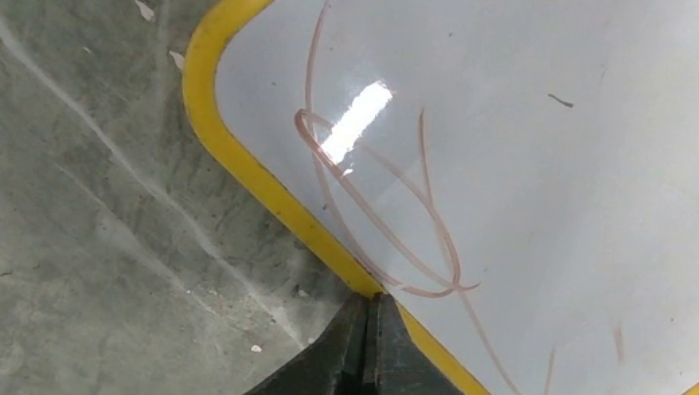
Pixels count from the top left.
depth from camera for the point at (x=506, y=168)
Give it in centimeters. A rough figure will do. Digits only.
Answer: 14
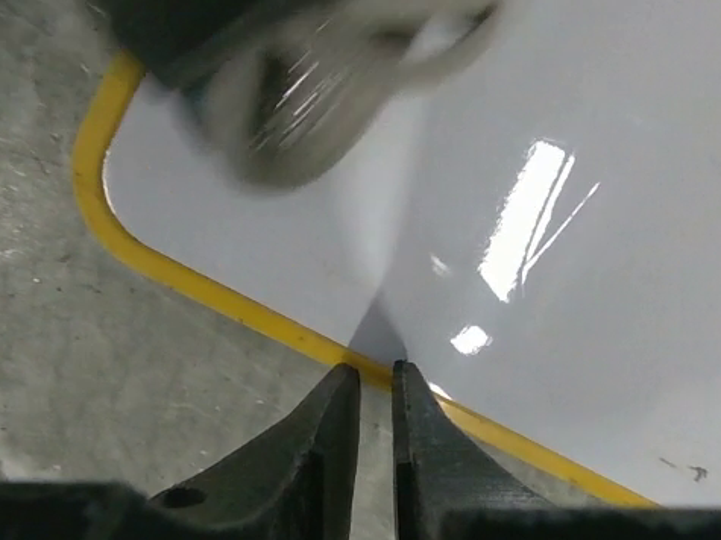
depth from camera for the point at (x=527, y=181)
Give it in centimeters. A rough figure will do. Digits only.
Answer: 13
